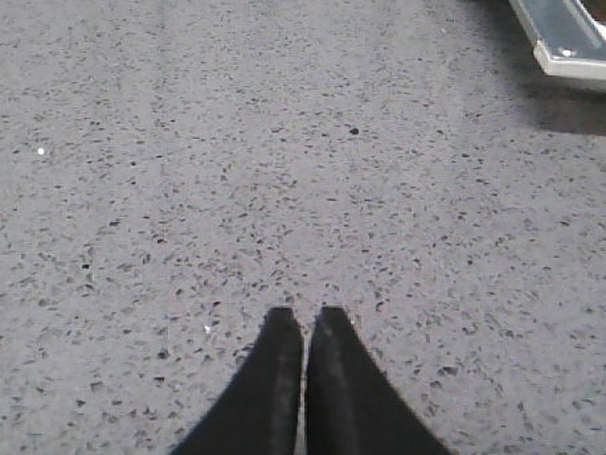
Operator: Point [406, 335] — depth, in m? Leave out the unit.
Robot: 0.179
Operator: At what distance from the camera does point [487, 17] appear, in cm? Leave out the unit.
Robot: 36.6
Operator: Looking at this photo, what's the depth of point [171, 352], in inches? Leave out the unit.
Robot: 6.7
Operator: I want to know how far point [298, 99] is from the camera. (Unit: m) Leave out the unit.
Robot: 0.275
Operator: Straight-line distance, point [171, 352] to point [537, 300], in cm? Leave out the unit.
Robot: 10.5
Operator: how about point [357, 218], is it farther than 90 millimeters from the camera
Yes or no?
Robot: yes
